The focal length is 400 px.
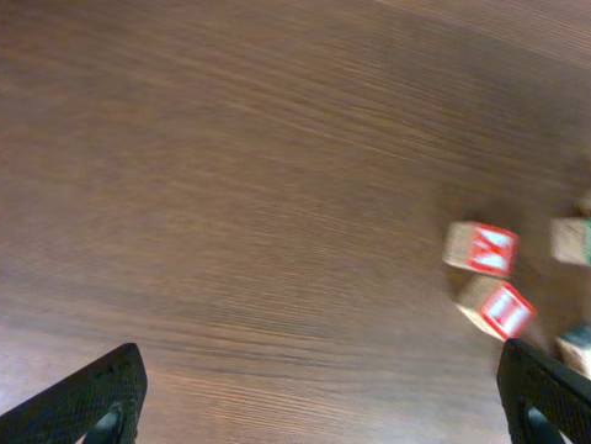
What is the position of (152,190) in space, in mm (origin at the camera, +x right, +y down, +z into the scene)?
(-92, -20, 267)

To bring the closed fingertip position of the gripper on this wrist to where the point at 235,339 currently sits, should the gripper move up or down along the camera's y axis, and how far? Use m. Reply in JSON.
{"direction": "down", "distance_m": 0.044}

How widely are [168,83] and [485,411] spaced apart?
320mm

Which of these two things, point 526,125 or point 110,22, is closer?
point 110,22

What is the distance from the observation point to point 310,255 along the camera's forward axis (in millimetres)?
273

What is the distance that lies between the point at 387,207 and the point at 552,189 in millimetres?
132

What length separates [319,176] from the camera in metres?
0.275

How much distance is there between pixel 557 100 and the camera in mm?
291

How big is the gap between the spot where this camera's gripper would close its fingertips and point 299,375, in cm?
18.9

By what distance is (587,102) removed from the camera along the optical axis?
293mm

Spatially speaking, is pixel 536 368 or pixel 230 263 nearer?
pixel 536 368

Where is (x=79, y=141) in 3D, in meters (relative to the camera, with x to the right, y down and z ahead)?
(-0.137, -0.051, 0.264)

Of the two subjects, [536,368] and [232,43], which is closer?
[536,368]

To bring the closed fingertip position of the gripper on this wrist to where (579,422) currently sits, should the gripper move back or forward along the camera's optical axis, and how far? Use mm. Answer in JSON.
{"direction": "back", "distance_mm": 32}

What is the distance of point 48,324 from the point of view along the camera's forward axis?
0.851 feet

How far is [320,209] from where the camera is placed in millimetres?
275

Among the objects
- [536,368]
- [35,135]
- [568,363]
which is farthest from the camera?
[568,363]

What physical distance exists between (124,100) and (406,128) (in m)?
0.191

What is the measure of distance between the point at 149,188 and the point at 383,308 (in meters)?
0.177

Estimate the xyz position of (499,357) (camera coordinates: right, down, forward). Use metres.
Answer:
(0.150, 0.099, 0.282)

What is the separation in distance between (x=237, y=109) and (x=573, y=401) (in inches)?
9.80

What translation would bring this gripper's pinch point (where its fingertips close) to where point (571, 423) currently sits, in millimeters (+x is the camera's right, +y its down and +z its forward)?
(42, 1, -30)

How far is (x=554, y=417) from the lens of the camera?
7.0cm

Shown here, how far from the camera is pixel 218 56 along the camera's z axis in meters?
0.273

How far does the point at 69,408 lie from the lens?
0.071 m

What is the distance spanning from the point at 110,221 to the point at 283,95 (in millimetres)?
140

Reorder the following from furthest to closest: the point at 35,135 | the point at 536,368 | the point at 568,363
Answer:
the point at 568,363, the point at 35,135, the point at 536,368
